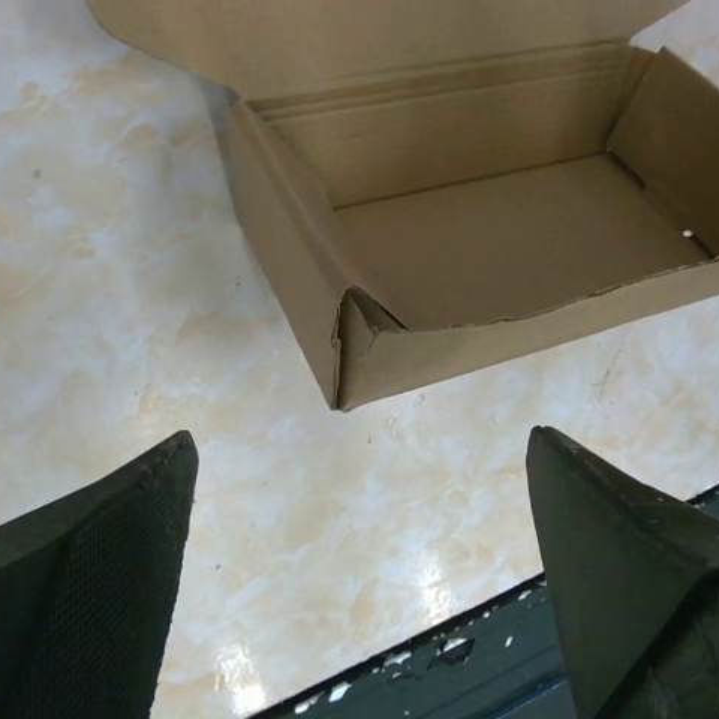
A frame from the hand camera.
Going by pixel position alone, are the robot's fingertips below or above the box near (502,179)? Below
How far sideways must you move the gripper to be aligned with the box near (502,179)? Right by 2.3 inches
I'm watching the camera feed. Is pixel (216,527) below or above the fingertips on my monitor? Below
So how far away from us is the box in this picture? ~11.0 inches
